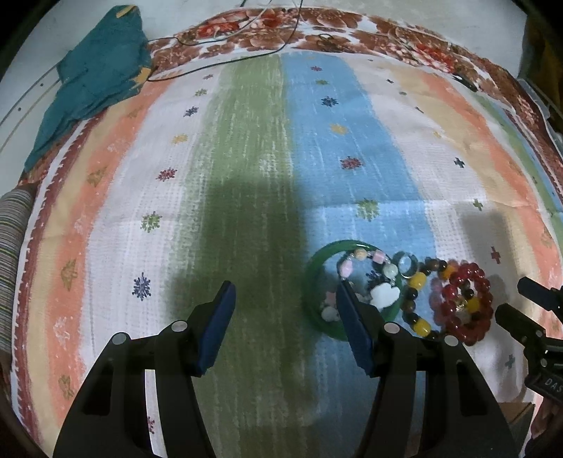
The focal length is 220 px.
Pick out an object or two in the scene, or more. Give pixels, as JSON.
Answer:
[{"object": "pastel bead bracelet", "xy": [366, 258]}, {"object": "green bangle", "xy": [318, 268]}, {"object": "striped roll", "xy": [14, 240]}, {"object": "small ring", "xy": [406, 262]}, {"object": "teal cloth", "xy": [95, 74]}, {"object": "red bead bracelet", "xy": [464, 302]}]

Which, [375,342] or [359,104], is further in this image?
[359,104]

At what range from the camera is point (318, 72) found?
0.289m

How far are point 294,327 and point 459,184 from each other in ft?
0.730

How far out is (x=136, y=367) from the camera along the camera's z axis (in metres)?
0.056

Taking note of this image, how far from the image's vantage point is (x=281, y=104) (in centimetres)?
24.1

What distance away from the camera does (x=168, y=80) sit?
0.318 meters

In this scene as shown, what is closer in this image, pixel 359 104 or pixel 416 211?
pixel 416 211

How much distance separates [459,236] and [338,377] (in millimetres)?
161

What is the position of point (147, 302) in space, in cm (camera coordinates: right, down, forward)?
(-10.8, 5.4, 13.7)

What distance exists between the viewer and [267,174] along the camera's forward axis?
0.624 ft

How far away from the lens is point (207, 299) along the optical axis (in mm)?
141

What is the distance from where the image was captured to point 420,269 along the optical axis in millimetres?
145

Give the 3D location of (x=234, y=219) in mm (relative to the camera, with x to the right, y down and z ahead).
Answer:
(-41, -11, 171)

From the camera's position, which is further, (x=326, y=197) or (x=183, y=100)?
(x=183, y=100)

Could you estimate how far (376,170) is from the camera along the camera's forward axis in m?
0.189

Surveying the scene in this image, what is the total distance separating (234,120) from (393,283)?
23.7 centimetres

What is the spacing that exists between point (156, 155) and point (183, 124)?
0.057 metres
